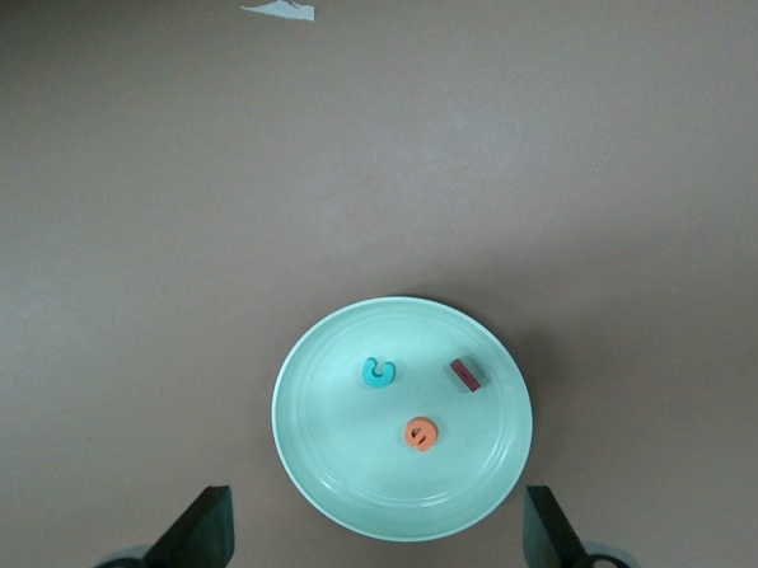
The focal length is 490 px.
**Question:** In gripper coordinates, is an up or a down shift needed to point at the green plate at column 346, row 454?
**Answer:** down

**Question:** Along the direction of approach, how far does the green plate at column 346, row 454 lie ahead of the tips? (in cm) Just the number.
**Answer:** 22.7

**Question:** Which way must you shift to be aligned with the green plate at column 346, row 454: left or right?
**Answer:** left

